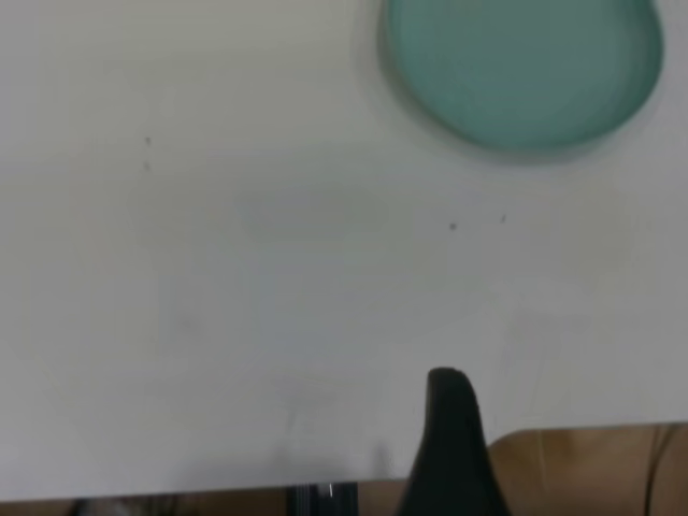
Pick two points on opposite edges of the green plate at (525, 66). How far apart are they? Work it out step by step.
Physical span ≈ 18.1 cm
Edge pixels: (398, 77), (658, 77)
Span in pixels = 658 - 398 = 260 px
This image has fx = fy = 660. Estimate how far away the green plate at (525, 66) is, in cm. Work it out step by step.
Depth = focal length · physical span / span in pixels = 660 · 18.1 / 260 = 45.9 cm
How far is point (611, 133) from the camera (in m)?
0.46
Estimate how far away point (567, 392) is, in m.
0.41
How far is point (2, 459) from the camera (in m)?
0.38
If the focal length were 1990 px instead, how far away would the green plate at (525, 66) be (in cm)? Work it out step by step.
Depth = focal length · physical span / span in pixels = 1990 · 18.1 / 260 = 138.5 cm
